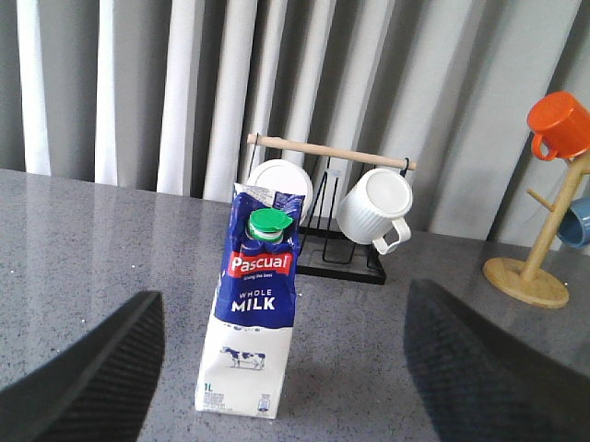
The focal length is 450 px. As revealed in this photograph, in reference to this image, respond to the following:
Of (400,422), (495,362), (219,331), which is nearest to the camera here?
(495,362)

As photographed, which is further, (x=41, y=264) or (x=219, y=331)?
(x=41, y=264)

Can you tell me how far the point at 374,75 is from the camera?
2.531 ft

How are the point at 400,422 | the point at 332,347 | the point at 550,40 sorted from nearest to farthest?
the point at 400,422 < the point at 332,347 < the point at 550,40

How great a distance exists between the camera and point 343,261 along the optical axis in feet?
2.33

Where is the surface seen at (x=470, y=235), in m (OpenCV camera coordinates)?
(0.349, 0.069, 0.905)

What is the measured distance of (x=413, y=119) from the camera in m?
0.79

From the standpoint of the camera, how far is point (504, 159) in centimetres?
83.1

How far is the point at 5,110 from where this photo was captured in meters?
0.78

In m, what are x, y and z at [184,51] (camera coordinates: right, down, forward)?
(-0.177, -0.239, 0.725)

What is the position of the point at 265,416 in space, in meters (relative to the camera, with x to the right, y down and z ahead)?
(-0.027, 0.200, 0.422)

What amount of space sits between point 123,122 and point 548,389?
791 millimetres

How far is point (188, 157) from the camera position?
808 mm

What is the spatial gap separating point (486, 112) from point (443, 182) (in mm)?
148

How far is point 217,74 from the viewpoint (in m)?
0.78

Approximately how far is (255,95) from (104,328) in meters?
0.71

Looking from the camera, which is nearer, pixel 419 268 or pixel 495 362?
pixel 495 362

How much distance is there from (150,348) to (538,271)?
820mm

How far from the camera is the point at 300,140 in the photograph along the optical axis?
81.3 cm

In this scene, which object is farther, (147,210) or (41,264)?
(147,210)

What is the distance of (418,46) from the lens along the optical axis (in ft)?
2.48

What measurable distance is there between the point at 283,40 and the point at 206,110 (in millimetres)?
180

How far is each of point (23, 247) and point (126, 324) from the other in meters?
0.60
